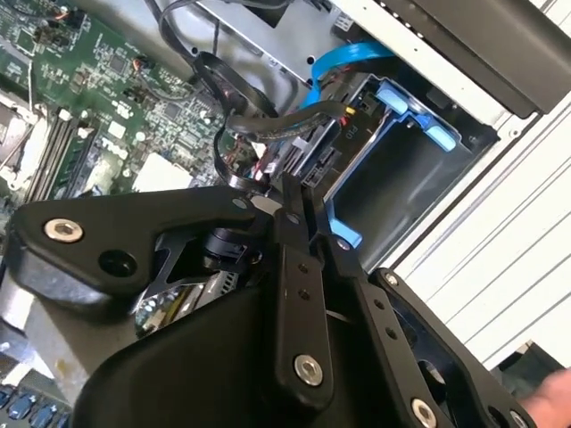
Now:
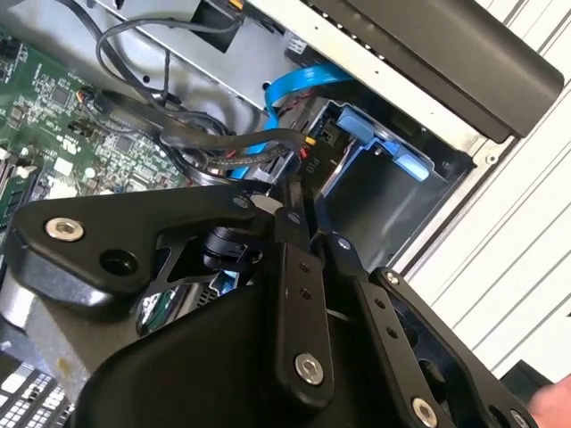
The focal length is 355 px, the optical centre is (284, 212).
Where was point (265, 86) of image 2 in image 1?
[310, 60]
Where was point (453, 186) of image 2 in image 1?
[477, 157]
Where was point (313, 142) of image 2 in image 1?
[353, 111]
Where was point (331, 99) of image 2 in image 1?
[371, 73]
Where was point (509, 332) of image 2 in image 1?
[525, 311]
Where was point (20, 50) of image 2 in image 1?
[83, 20]
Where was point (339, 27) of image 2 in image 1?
[382, 5]
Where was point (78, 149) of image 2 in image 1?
[130, 114]
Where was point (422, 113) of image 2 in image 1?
[453, 89]
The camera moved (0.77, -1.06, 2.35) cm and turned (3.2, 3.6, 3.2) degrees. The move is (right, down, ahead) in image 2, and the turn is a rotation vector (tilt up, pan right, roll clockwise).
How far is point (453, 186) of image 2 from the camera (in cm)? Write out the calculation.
Match in image 1: (477, 157)
Lens distortion: small
Without the rotation = (477, 157) rotated by (-3.2, -3.6, -3.2) degrees = (445, 169)
Disparity in y = 169 − 186 = -17 px
Pixels from centre = 169 − 212 = -43 px
Depth = (focal length × move down − pixels from centre × move ahead) ÷ disparity = (355 × (-1.06) − (-43) × 2.35) ÷ (-17) = (-376.3 − (-101.05)) ÷ (-17) = -275.25 ÷ (-17) = 16.2 cm
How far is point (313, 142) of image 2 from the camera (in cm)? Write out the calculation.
Match in image 1: (353, 111)
Lens distortion: small
Without the rotation = (353, 111) rotated by (-3.2, -3.6, -3.2) degrees = (324, 130)
Disparity in y = 130 − 142 = -12 px
Pixels from centre = 130 − 212 = -82 px
Depth = (focal length × move down − pixels from centre × move ahead) ÷ disparity = (355 × (-1.06) − (-82) × 2.35) ÷ (-12) = (-376.3 − (-192.7)) ÷ (-12) = -183.6 ÷ (-12) = 15.3 cm
